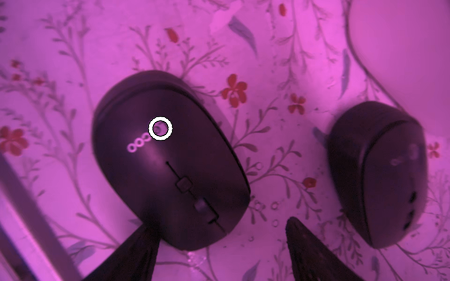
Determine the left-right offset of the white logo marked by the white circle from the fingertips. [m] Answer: Roughly 0.028 metres left.
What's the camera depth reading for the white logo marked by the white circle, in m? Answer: 0.070 metres, roughly.
